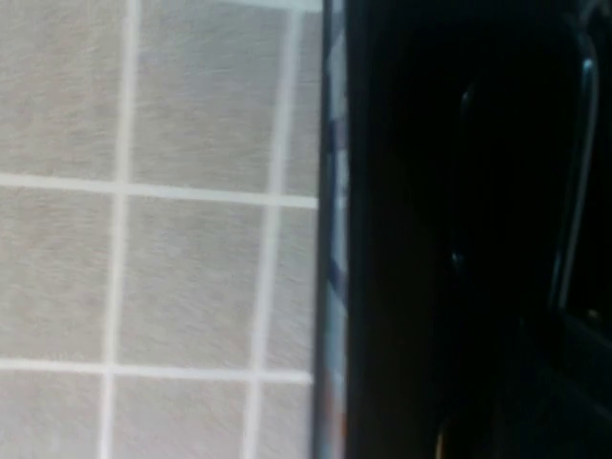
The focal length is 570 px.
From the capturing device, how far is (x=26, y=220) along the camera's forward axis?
14.4 cm

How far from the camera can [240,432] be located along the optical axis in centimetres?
15.7

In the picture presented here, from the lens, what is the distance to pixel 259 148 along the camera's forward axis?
145 mm

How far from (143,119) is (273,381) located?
76mm

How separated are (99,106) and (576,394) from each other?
4.65 inches

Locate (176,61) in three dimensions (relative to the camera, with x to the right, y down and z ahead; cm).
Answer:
(-2.9, -4.2, 14.0)

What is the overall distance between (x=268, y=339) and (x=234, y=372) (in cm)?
1.3

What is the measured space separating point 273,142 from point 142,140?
0.03 meters

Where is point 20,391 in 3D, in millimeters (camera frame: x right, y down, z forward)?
(-72, 40, 151)

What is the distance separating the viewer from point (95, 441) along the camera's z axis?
0.507 ft

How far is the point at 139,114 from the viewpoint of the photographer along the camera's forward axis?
5.56 inches

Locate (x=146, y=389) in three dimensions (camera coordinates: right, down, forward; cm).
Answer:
(-4.0, 4.1, 15.3)

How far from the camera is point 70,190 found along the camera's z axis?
0.14 meters

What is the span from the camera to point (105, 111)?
0.14 meters

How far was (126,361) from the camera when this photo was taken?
0.15 meters

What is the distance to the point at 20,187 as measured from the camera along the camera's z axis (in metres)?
0.14
